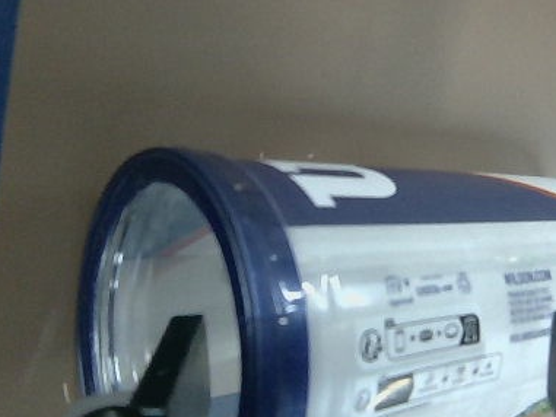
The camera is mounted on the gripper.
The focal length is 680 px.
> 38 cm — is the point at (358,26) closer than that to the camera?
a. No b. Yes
b
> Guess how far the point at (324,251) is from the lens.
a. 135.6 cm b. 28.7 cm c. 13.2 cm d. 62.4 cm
c
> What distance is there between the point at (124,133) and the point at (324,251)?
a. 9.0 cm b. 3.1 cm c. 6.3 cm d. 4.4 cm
c
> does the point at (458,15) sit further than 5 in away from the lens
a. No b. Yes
b
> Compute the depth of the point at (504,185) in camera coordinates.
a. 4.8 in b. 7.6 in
b
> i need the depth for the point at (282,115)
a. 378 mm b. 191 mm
b
